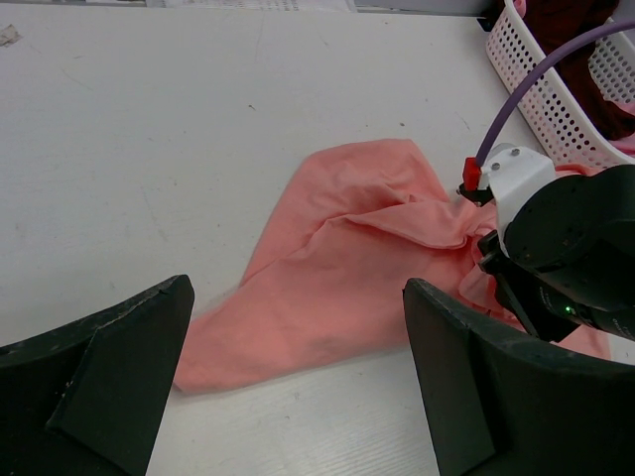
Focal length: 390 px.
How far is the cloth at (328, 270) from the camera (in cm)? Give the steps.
Real span: about 22.0 cm
Edge pixels: (303, 162), (349, 357)
Apparent span = sqrt((349 - 303)^2 + (357 - 162)^2) = 200 px
Distance from the camera = focal length * real span / apparent span = 390 * 22.0 / 200 = 42.9 cm
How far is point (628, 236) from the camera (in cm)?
17.7
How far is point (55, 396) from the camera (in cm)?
7.2
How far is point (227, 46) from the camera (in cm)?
50.1
